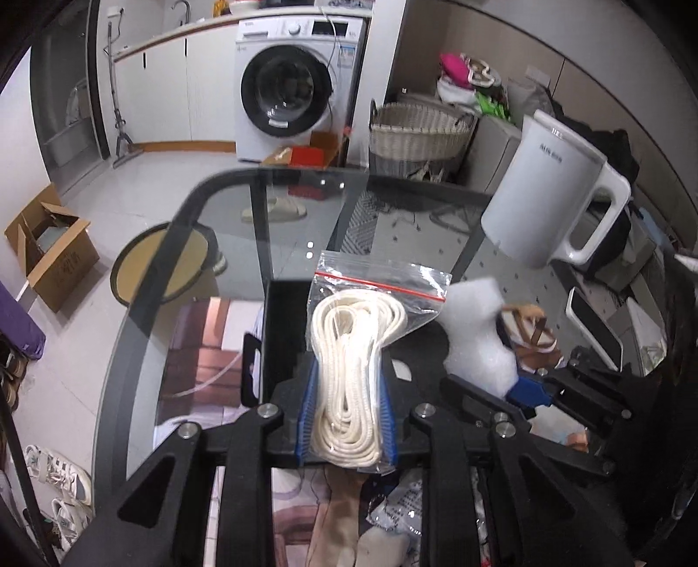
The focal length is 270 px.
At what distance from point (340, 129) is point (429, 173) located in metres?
0.47

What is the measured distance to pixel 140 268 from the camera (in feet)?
1.49

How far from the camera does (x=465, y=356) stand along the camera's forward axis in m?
0.14

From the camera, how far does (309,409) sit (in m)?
0.08

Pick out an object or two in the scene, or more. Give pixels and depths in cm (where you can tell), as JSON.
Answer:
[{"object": "white kettle", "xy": [550, 192], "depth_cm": 26.9}, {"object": "open black box", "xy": [283, 331]}, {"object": "glass table", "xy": [210, 278]}]

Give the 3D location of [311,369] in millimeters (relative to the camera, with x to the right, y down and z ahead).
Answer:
(-14, 31, 102)

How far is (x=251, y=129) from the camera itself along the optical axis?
3.757 feet

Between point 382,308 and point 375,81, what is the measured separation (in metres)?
1.24

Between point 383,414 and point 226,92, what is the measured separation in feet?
5.42

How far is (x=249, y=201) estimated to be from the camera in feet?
1.37

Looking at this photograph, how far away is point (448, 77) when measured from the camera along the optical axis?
39.31 inches

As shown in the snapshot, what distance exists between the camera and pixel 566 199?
10.24 inches

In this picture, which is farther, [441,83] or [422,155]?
[441,83]

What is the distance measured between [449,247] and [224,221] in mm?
346

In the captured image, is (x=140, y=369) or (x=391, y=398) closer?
(x=391, y=398)

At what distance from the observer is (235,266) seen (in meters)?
0.32

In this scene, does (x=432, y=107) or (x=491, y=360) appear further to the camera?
(x=432, y=107)

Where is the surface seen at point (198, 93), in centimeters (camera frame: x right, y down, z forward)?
(-87.4, -115.5, 107.3)
